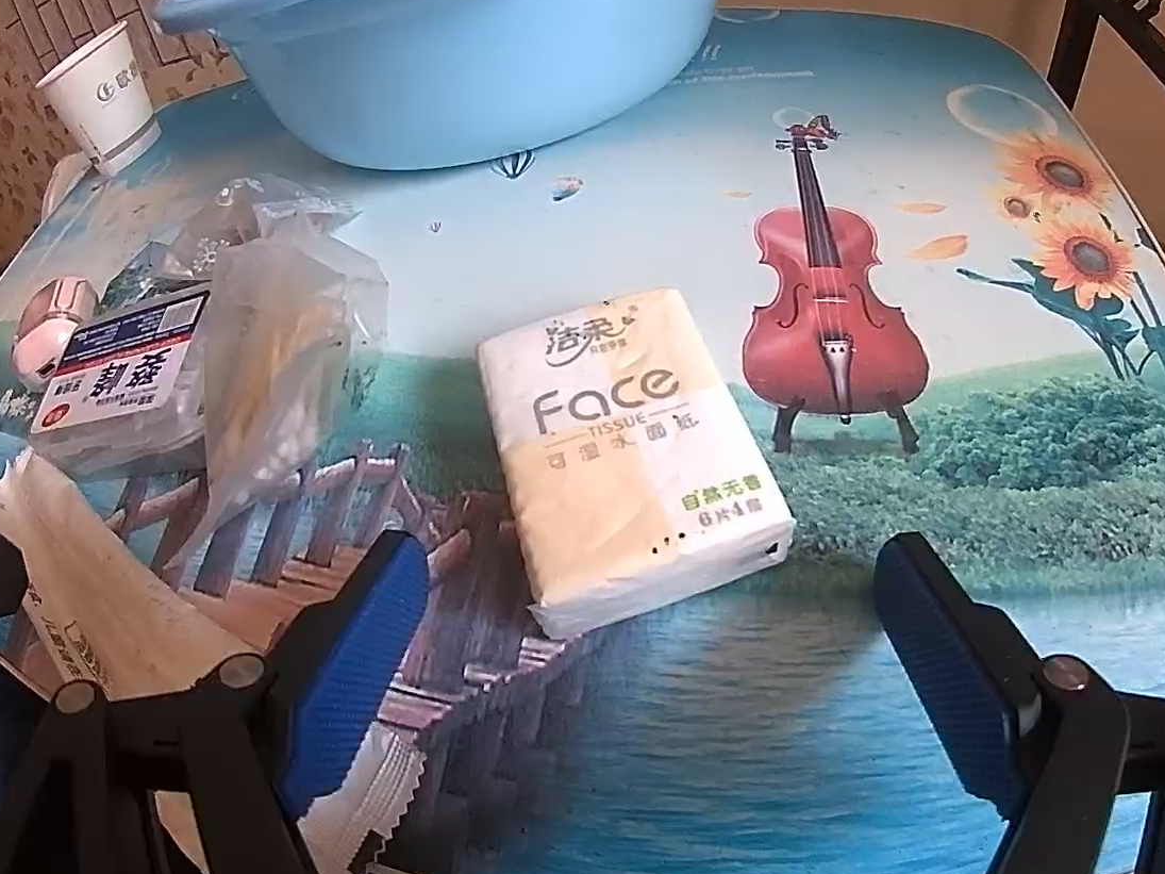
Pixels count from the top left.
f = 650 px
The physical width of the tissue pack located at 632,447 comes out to 4.5 cm.
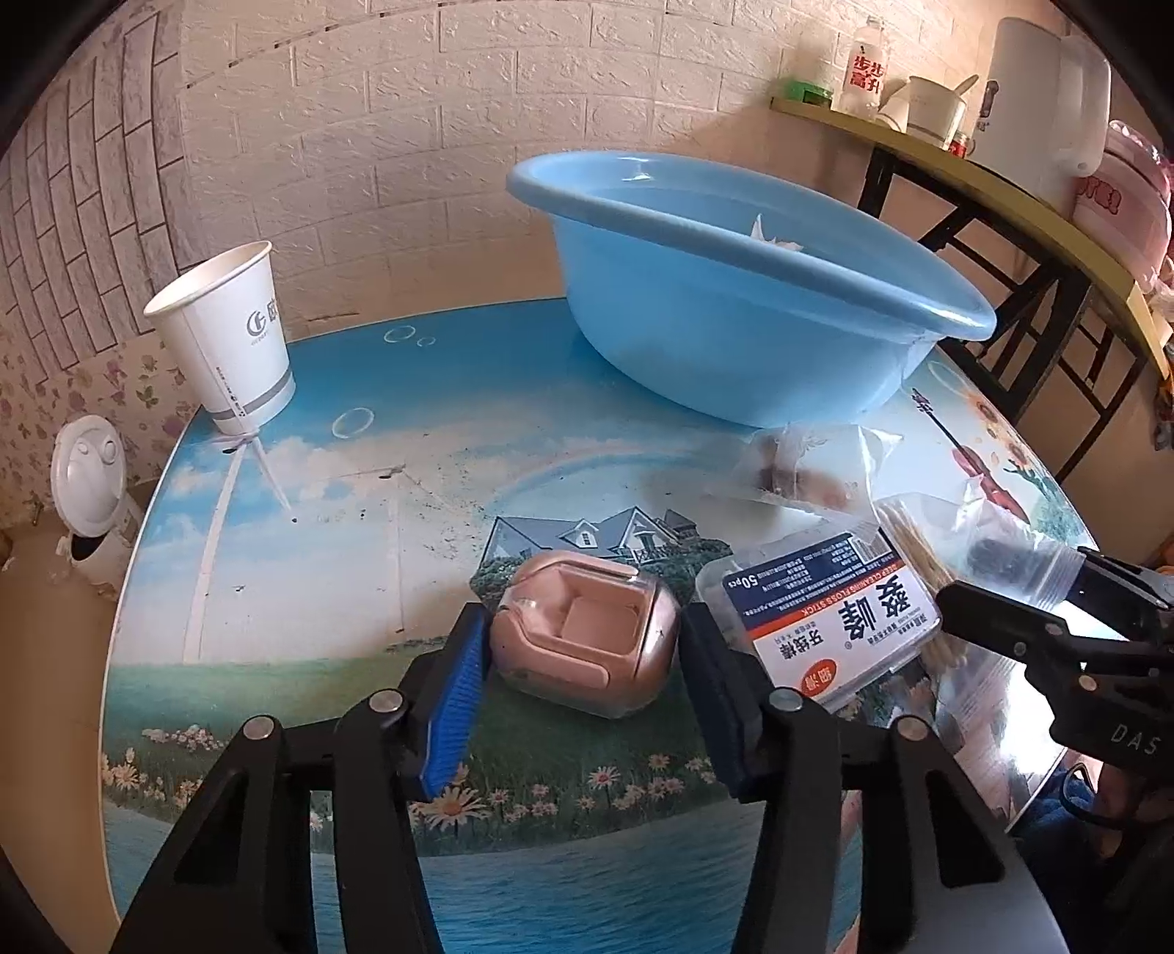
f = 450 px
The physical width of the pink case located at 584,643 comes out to 4.6 cm.
